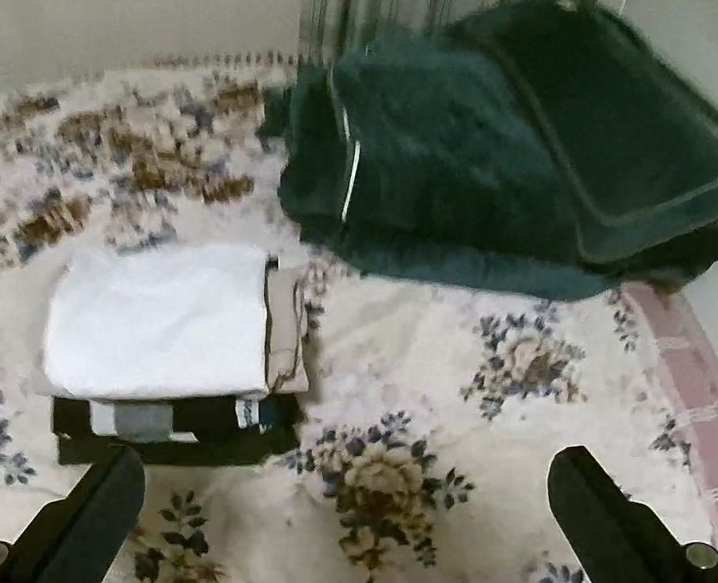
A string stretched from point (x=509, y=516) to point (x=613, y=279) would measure 35 centimeters.
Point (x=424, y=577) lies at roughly 35 centimeters from the camera.
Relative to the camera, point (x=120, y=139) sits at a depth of 69 centimeters.
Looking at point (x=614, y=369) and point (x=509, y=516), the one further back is point (x=614, y=369).
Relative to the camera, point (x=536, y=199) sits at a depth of 54 centimeters.
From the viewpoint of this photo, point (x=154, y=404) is 33 centimeters away.
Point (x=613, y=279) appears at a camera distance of 59 centimeters.
